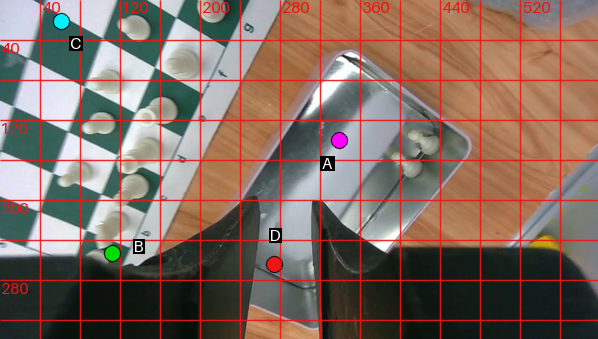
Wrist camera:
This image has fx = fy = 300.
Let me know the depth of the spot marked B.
The estimated depth of the spot marked B from the camera is 10.2 inches.

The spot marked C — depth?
The picture puts the spot marked C at a depth of 7.8 inches.

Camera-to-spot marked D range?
Seen from the camera, the spot marked D lies at a depth of 10.9 inches.

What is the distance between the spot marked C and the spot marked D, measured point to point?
Measured point to point, the spot marked C and the spot marked D are 9.6 inches apart.

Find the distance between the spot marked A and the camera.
The range from the camera to the spot marked A is 9.6 inches.

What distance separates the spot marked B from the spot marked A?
The 3D distance between the spot marked B and the spot marked A comes to 8.5 inches.

